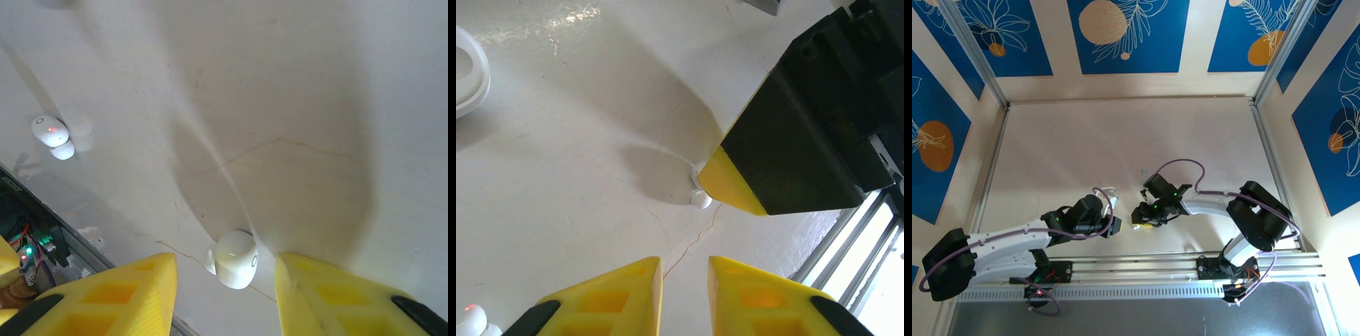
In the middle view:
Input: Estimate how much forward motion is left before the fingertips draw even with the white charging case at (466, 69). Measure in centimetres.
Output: About 4.4 centimetres.
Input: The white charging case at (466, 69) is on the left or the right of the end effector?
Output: Hmm, left.
